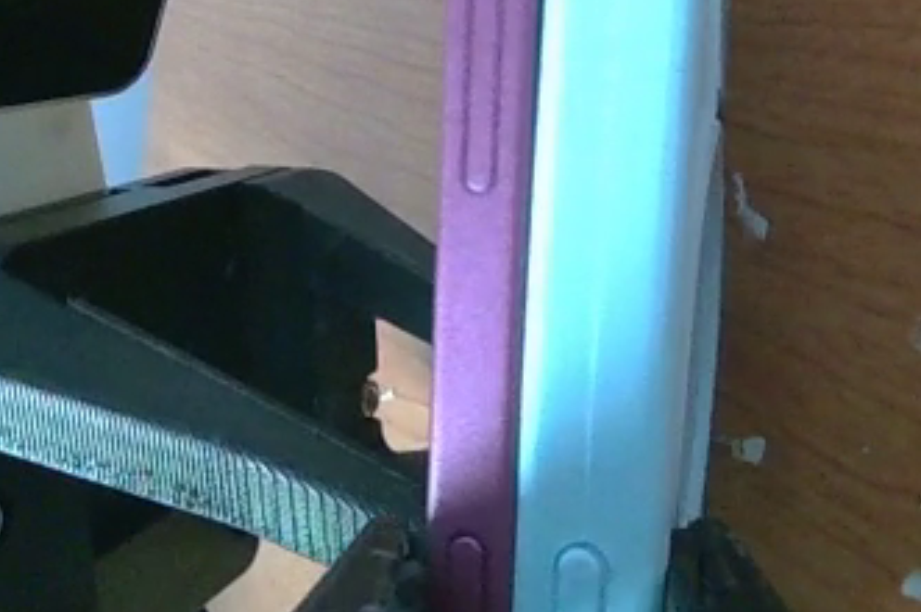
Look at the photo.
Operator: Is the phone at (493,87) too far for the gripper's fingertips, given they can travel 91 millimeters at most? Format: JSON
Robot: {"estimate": false}
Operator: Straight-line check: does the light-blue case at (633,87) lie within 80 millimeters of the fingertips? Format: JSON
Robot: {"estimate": true}
